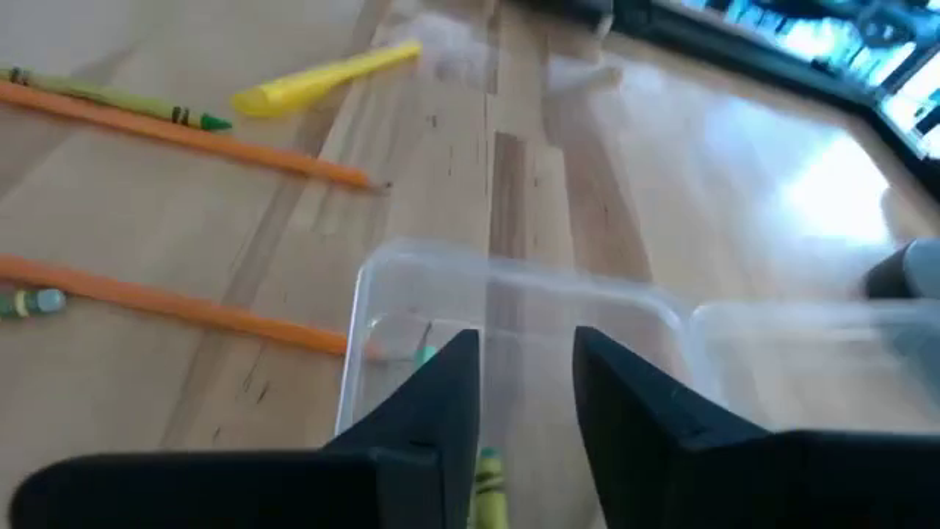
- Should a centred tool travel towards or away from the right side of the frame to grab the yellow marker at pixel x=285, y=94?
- Away from.
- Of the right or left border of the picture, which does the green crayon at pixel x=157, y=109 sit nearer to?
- Left.
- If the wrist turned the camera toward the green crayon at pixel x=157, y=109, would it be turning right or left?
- Left.
